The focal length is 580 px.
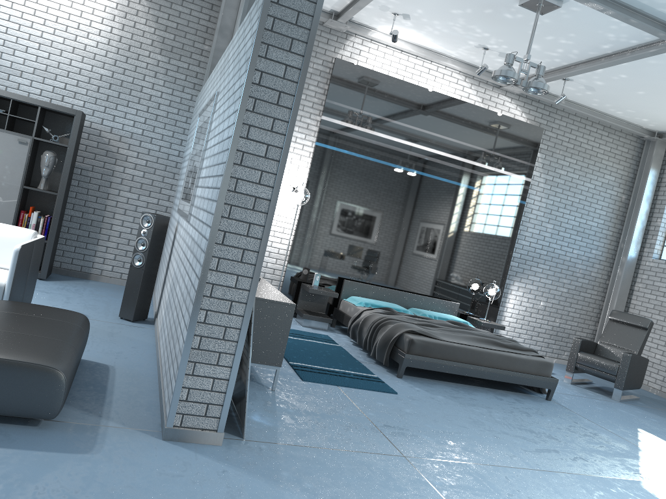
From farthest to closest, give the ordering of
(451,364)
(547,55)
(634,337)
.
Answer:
(634,337) → (547,55) → (451,364)

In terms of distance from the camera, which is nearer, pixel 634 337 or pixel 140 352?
pixel 140 352

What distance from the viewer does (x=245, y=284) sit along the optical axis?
3.12 metres

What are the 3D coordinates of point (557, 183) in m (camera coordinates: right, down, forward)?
(3.51, -1.04, 9.04)

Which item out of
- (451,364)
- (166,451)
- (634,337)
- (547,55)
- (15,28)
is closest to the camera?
(166,451)

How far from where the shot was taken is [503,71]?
221 inches

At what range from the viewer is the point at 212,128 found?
426 centimetres

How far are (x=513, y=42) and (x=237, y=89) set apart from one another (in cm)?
488

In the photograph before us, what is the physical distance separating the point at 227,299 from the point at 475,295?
6.18m

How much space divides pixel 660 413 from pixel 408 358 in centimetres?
374

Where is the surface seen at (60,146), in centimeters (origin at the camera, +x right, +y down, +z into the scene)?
(-313, -118, 662)

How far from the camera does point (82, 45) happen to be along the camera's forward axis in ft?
22.2

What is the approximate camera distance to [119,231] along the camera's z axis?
7128mm

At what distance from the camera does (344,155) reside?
776cm

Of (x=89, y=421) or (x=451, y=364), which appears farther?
(x=451, y=364)

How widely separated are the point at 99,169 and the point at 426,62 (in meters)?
4.62

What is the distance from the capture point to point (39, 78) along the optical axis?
21.9 feet

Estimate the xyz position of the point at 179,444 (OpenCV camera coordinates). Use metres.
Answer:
(-0.82, 1.04, 3.07)

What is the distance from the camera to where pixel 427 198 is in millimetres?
8211

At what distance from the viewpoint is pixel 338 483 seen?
10.0 feet

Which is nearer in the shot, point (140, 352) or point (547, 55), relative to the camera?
point (140, 352)

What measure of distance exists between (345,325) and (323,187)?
1.86 meters

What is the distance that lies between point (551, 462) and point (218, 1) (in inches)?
248
